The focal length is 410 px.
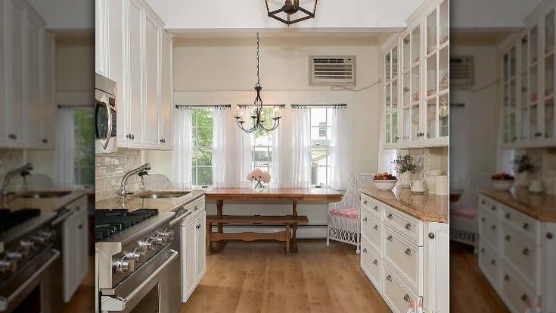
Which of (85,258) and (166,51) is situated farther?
(166,51)

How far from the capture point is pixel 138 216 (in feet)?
6.97

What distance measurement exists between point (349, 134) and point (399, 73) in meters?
1.68

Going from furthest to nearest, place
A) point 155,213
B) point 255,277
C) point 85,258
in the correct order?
point 255,277 > point 155,213 > point 85,258

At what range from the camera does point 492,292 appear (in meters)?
0.28

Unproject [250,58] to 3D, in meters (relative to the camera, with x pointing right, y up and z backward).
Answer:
(-0.38, 1.35, -5.66)

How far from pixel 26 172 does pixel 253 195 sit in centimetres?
450

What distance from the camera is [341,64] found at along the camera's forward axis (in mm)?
5620

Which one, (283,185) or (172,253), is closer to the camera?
(172,253)

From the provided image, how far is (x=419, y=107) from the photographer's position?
11.2ft

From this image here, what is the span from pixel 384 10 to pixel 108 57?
231 cm

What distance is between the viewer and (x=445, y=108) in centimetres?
271

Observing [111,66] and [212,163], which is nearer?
[111,66]

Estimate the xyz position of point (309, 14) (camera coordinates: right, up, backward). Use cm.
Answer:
(23, 103, -299)

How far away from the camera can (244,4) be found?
3533 millimetres

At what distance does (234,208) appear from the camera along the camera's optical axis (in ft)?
18.6

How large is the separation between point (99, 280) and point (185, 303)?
1.81 m

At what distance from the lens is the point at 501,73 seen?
265 mm

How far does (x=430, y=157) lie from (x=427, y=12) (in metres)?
1.30

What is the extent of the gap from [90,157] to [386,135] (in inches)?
176

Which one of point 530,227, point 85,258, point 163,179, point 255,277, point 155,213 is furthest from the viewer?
point 163,179

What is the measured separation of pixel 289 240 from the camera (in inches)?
198

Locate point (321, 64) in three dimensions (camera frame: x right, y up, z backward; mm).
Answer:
(587, 1249, -5608)
